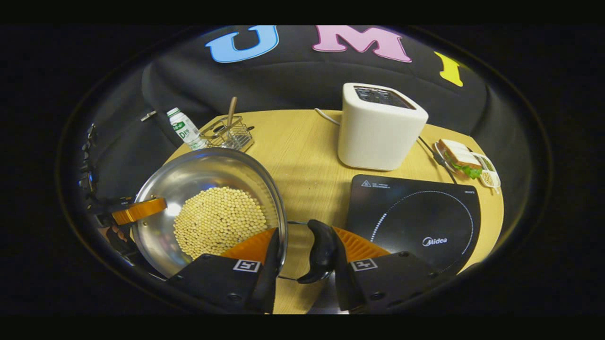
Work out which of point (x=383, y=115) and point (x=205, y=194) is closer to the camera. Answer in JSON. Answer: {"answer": "point (x=383, y=115)"}
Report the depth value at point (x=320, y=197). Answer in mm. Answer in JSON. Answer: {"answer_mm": 234}
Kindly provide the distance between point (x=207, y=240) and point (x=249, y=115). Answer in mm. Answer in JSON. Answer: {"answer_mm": 547}
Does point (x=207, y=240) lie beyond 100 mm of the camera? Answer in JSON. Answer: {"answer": true}
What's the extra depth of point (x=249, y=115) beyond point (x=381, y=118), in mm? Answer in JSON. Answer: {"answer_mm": 367}
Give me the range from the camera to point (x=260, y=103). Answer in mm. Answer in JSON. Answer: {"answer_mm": 525}
